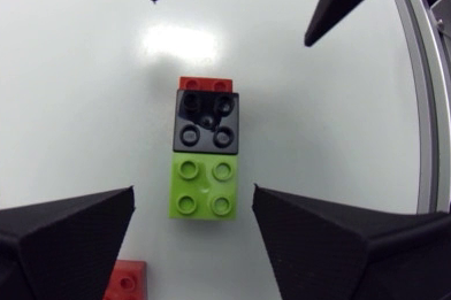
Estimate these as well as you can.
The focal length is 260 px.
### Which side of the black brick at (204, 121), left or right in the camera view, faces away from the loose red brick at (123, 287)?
Right.

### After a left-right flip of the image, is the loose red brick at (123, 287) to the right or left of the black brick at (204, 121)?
Right.

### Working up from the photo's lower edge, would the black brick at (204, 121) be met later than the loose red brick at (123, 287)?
Yes.

